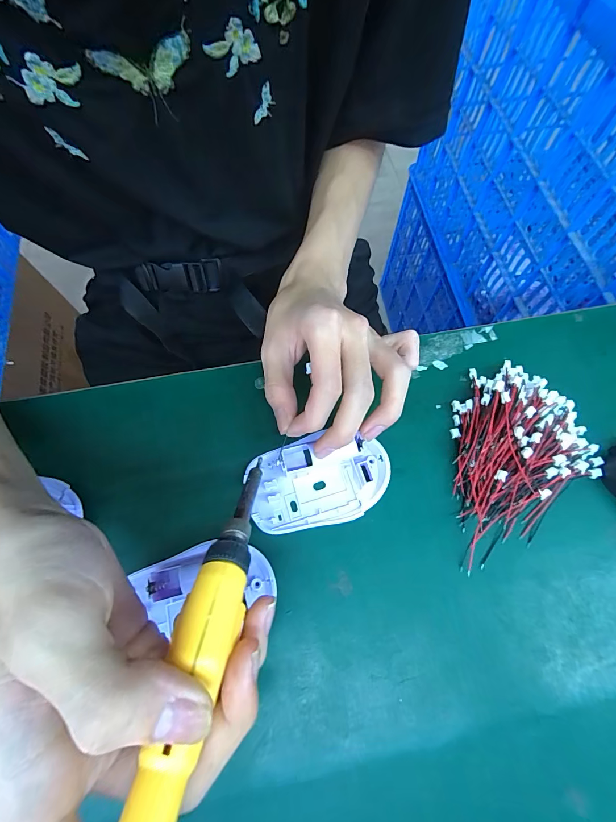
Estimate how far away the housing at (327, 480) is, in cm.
22.7
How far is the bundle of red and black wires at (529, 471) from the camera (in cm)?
23.3
